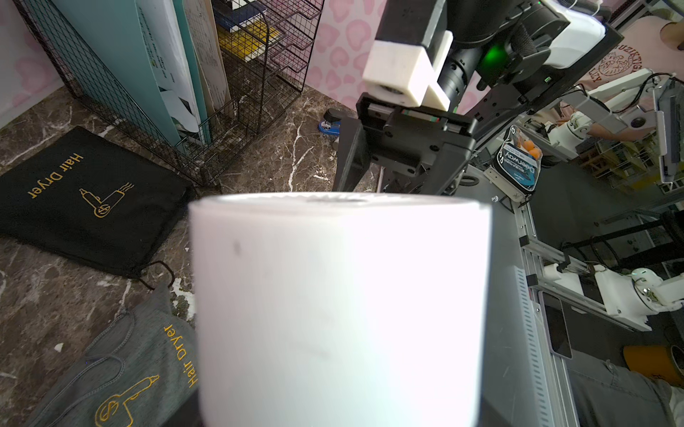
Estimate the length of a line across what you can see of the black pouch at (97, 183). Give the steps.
Actual size ≈ 20.1 cm
Opposite edges: (62, 255), (116, 145)
Size in pixels = √((116 − 62)² + (255 − 145)²) = 123 px
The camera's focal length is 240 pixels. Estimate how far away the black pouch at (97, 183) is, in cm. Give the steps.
Depth = focal length × actual size ÷ size in pixels = 240 × 20.1 ÷ 123 = 39.2 cm
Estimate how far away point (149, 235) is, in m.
0.412
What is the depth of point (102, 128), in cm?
47.5
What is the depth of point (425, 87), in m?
0.145
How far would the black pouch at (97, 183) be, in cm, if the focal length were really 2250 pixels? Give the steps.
Depth = focal length × actual size ÷ size in pixels = 2250 × 20.1 ÷ 123 = 367.7 cm
